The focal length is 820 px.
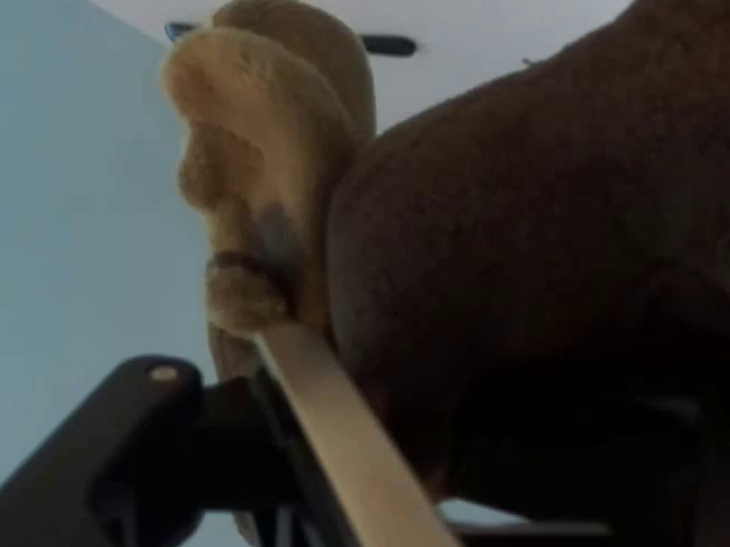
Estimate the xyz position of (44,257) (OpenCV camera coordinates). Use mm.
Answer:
(-480, -23, 1181)

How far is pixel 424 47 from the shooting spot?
22.70 inches

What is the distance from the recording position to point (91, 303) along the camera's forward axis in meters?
1.13

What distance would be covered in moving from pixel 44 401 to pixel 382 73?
0.76 m

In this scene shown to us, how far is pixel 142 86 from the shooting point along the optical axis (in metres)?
1.20

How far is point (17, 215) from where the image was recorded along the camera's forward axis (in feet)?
4.01

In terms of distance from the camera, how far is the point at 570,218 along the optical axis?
0.372 ft

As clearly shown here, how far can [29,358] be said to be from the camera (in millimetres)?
1149

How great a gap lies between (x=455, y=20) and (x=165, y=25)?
11.19 inches

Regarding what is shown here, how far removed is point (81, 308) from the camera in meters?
1.14

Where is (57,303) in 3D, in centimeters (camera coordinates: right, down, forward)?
(-44.7, 4.5, 115.3)

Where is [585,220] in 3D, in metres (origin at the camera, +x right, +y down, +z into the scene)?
(0.028, -0.007, 0.113)

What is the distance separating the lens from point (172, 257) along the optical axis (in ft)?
3.63

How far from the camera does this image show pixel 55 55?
1.29m
